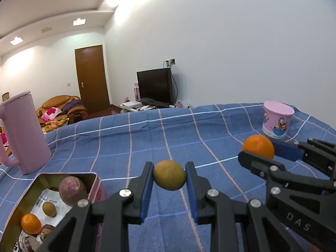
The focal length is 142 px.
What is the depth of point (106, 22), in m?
3.002
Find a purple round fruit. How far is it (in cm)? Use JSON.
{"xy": [72, 190], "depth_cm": 16.0}
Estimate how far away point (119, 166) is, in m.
0.278
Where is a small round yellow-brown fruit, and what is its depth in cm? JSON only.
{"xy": [169, 175], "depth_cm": 10.4}
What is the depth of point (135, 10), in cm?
180.8
